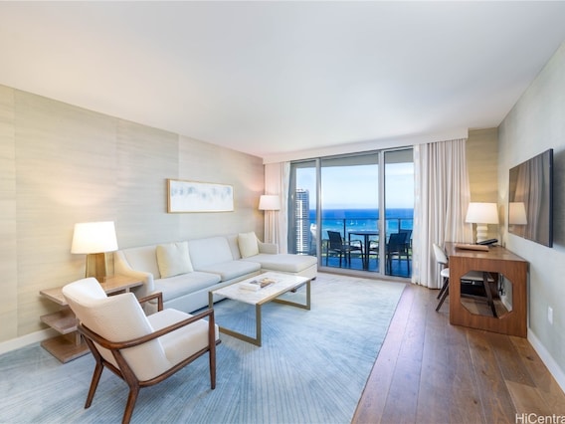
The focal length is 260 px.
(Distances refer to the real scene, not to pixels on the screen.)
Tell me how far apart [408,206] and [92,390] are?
472 cm

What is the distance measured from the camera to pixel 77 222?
113 inches

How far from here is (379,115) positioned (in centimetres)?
336

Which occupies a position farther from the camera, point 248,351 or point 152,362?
point 248,351

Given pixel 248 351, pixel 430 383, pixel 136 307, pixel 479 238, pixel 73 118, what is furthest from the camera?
pixel 479 238

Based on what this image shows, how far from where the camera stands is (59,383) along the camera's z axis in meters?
1.95

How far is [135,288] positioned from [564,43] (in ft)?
14.4

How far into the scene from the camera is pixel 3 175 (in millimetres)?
2397

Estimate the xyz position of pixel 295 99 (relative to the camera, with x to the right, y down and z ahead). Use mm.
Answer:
(141, -1228, 2823)

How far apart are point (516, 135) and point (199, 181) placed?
436 centimetres

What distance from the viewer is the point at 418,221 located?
441 cm

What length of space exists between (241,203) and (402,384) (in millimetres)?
4125

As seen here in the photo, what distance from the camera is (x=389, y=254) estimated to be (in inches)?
191

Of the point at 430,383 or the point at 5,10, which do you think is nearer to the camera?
the point at 5,10

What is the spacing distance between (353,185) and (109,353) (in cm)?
460

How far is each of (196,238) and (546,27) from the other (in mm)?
4466

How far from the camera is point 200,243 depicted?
4.19 m

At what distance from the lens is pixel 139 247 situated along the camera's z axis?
3468 mm

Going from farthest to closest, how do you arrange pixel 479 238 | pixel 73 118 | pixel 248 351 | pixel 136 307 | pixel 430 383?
pixel 479 238, pixel 73 118, pixel 248 351, pixel 430 383, pixel 136 307

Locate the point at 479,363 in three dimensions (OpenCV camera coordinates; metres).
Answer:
(1.64, 1.26, 2.19)

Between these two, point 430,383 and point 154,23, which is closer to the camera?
point 154,23

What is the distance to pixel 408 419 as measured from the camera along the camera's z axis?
5.26ft

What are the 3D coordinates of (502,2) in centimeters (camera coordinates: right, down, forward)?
(128, -122, 154)
